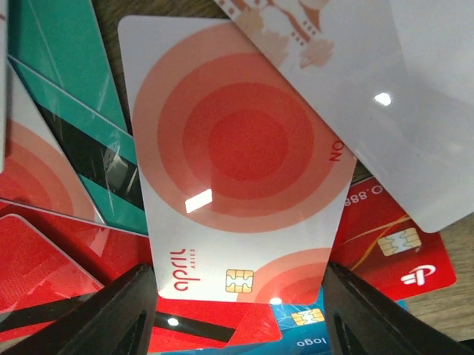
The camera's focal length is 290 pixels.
(1) Tell me how far into the scene the card at (x=246, y=174) sits, measured from the camera. Measure in centimeters. Round it. Digits only.
Solution: 7
(2) How wide is the card at (x=246, y=174), so I know how far to open the claw (centimeters)? Round it. Digits only.
Solution: 5
